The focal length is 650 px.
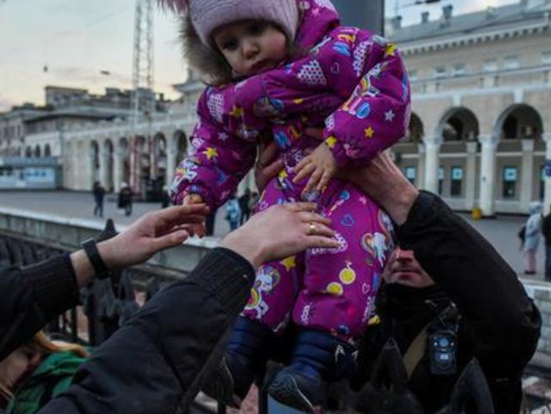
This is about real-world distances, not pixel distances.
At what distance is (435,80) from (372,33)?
116ft

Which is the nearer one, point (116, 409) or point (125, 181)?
point (116, 409)

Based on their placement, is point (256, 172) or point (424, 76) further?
point (424, 76)

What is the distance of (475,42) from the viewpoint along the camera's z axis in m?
39.2

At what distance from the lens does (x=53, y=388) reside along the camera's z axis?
2256 mm

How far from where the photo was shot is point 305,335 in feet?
6.11

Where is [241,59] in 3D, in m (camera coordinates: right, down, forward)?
(-0.10, -0.44, 2.03)

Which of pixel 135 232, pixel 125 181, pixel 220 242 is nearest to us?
pixel 220 242

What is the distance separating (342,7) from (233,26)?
17.0 inches

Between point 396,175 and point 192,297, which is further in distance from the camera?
point 396,175

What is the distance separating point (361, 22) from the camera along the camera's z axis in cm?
223

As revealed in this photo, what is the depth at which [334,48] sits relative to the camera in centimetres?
186

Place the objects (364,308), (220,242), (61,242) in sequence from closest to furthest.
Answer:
1. (220,242)
2. (364,308)
3. (61,242)

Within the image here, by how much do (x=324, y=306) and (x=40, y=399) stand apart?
42.7 inches

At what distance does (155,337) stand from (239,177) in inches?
39.0

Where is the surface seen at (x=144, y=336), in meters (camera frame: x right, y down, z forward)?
(-0.25, 0.25, 1.27)

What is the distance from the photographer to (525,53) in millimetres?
37238

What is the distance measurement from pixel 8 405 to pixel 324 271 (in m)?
1.31

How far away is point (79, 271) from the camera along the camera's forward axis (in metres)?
2.17

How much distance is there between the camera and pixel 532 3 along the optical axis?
133 ft

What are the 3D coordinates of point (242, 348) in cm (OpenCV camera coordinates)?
(-10, 42, 193)

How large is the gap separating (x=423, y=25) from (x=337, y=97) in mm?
50045

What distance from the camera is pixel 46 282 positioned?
6.99 ft
